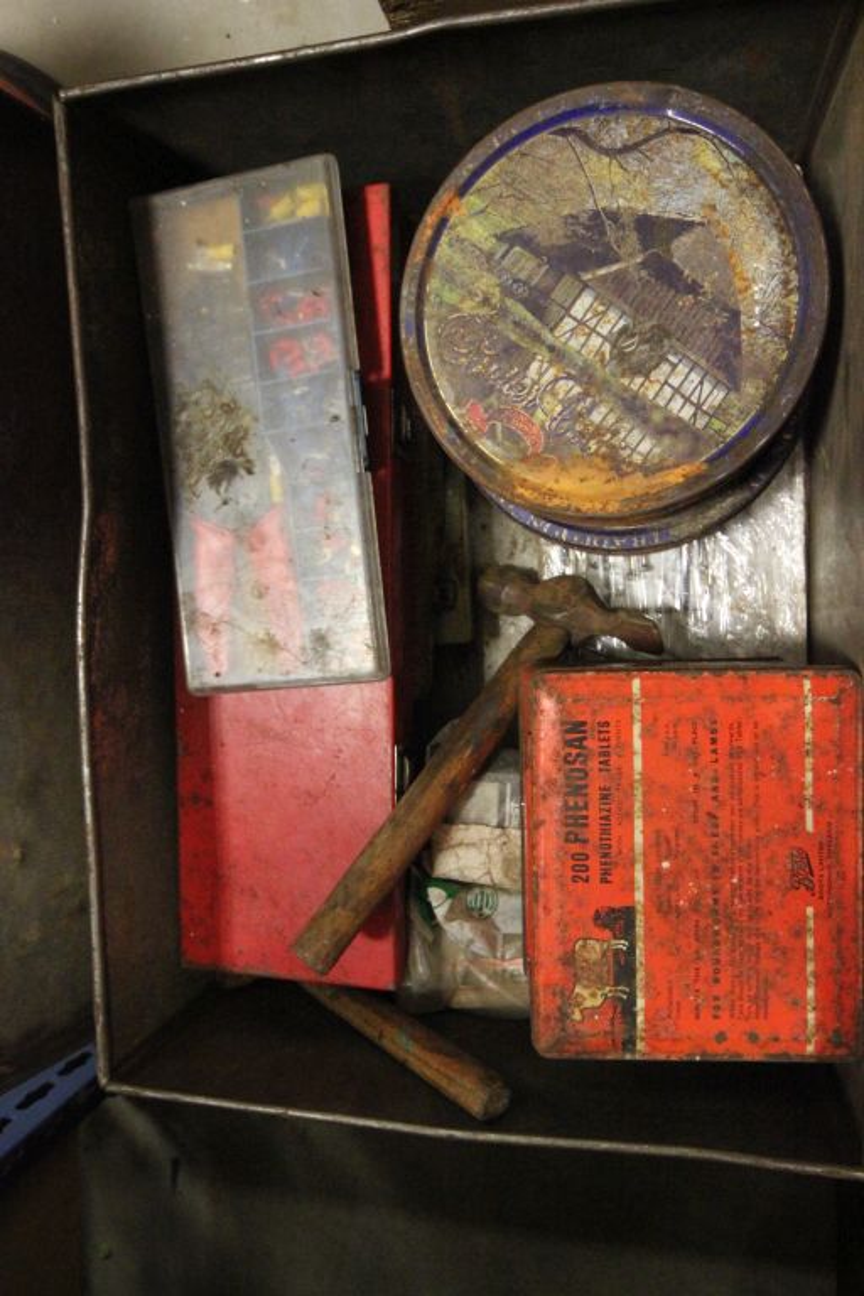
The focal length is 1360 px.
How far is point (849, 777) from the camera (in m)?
0.58
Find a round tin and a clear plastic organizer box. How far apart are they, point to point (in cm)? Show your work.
Round tin: at (615, 302), depth ~ 61.2 cm
Clear plastic organizer box: at (260, 429), depth ~ 66.7 cm
Offset in the image plane ~ 17.3 cm
Depth offset = 66.7 - 61.2 = 5.5 cm
Total distance = sqrt(offset in the image plane**2 + depth offset**2) = sqrt(17.3**2 + 5.5**2) = 18.2 cm
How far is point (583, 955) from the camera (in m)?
0.60
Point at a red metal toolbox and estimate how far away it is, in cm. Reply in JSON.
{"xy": [299, 745], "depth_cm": 69.1}
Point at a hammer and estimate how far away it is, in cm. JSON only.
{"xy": [466, 743], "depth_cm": 66.5}
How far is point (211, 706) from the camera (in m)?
0.70
